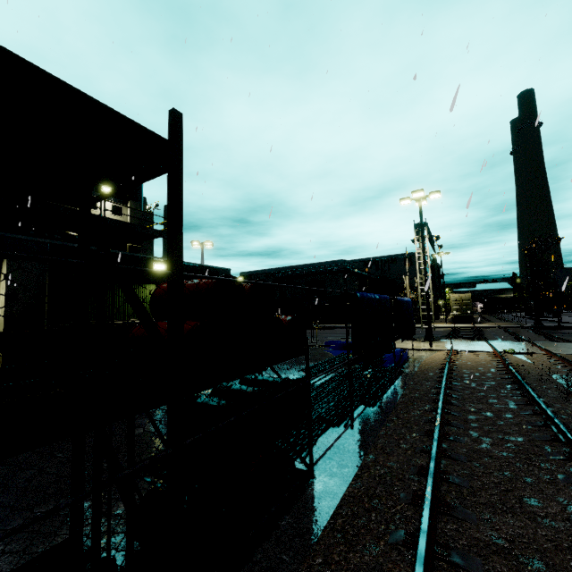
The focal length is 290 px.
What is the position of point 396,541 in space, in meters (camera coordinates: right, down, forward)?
(1.22, 2.82, 3.16)

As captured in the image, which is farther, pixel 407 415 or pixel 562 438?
pixel 407 415

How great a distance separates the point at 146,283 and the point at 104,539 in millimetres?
9139

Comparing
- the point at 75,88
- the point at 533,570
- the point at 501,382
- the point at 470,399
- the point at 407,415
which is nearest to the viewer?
the point at 75,88

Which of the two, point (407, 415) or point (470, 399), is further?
point (470, 399)

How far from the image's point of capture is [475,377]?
33.5 ft

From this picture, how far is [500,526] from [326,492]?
2174 mm

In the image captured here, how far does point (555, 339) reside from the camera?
2056 centimetres

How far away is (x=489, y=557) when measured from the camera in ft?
9.71

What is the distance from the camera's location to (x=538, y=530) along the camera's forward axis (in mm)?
3291

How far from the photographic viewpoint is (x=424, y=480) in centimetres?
427

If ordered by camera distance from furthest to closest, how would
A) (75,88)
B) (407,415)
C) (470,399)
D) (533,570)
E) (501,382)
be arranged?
(501,382), (470,399), (407,415), (533,570), (75,88)

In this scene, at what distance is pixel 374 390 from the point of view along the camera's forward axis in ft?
29.8

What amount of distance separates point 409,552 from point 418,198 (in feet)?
64.1

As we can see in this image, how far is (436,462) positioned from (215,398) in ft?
12.1

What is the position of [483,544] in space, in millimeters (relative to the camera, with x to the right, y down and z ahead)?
(2158, 2820, 3117)

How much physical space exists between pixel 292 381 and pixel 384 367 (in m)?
9.06

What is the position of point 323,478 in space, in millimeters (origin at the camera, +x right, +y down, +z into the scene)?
(625, 3170, 4707)

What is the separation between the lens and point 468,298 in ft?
130

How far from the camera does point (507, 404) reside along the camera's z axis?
7.41 meters

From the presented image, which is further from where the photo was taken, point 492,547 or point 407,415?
point 407,415

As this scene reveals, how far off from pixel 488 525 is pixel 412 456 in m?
1.63

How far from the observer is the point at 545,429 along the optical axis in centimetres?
586
